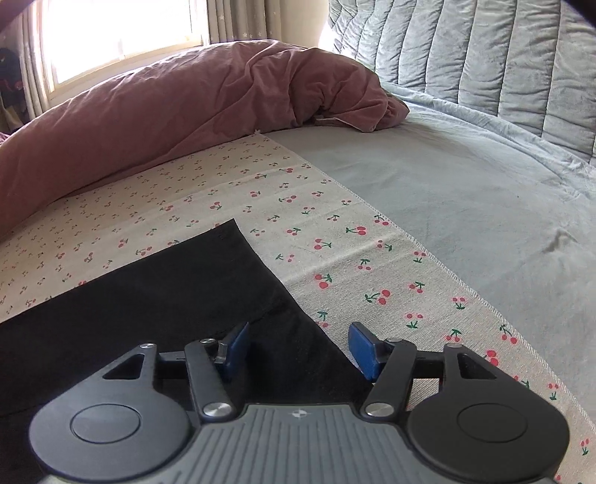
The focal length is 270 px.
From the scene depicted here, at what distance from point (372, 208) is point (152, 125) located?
1.293ft

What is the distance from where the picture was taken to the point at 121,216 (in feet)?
0.96

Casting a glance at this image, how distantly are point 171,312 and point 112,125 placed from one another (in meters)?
0.39

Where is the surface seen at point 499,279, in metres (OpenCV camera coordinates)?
(0.158, 0.014, 0.180)

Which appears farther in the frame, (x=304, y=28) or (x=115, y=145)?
(x=304, y=28)

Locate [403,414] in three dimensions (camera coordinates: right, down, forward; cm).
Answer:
(2.4, 3.6, 5.5)

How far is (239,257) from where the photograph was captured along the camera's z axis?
0.21 metres

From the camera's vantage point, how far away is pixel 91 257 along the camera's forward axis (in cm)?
23.0

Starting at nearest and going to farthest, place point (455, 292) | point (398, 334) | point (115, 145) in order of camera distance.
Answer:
point (398, 334)
point (455, 292)
point (115, 145)

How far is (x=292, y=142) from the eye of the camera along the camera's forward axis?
42.8 cm

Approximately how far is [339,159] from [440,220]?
176 millimetres

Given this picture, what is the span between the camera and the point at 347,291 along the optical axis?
0.18 meters

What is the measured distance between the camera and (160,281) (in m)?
0.20

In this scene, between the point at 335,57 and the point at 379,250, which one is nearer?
the point at 379,250

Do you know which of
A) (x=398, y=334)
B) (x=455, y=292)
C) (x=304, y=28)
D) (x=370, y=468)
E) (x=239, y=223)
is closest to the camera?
(x=370, y=468)

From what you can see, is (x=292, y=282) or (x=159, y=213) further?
(x=159, y=213)

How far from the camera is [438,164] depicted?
0.35 meters

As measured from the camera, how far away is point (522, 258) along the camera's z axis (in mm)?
197

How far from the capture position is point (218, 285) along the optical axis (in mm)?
189

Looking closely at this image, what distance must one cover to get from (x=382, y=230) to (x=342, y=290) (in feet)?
0.26

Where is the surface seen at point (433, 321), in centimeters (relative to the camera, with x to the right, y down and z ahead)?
(8.3, 3.7, 15.9)

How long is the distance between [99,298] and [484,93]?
84.9cm

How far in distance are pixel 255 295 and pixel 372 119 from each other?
43.2cm
